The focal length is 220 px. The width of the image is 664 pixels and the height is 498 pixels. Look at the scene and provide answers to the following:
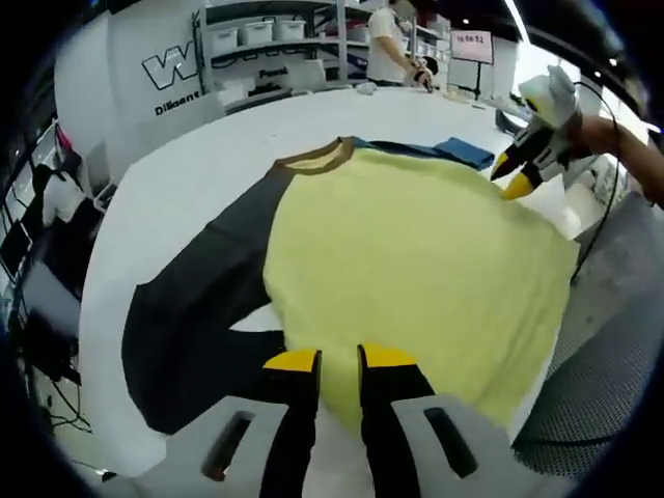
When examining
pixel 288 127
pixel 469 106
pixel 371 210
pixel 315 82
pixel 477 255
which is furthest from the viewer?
pixel 315 82

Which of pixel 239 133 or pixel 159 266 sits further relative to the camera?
pixel 239 133

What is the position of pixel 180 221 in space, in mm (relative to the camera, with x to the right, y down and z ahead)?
(-219, -38, 249)

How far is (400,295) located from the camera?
0.162 metres

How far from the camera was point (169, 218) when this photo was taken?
0.847ft

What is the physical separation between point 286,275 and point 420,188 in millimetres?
199

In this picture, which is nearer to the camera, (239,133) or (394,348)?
(394,348)

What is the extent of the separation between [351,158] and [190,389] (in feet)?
1.136

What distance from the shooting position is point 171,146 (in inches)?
23.02

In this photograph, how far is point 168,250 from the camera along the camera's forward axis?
212 mm

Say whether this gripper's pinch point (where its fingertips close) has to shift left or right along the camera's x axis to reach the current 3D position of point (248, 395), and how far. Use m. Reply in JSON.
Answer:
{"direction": "left", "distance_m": 0.029}

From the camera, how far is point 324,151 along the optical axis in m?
0.336

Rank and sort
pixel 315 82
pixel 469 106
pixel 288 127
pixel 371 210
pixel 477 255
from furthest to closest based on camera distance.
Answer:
1. pixel 315 82
2. pixel 469 106
3. pixel 288 127
4. pixel 371 210
5. pixel 477 255

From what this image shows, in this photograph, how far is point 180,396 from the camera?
0.104 m

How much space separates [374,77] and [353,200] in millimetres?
1614

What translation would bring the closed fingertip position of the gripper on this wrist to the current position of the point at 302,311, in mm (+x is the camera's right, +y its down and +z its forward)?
(-23, -4, 31)

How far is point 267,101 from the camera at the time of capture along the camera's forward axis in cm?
188.5

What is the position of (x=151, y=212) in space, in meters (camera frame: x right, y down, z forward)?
(-0.322, -0.064, 0.279)

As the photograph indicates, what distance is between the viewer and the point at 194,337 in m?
0.140

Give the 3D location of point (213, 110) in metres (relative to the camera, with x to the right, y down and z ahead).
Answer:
(-0.614, -0.686, 0.804)

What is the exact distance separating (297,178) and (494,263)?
0.258m

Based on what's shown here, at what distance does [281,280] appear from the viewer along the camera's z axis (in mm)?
174

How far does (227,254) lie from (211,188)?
174 millimetres

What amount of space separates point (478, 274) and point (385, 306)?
0.095 m

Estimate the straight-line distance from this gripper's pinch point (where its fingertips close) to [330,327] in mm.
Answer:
23

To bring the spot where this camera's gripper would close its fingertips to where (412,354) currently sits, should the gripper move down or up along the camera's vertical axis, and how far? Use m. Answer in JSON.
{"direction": "down", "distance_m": 0.020}

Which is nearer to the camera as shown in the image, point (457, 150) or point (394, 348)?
point (394, 348)
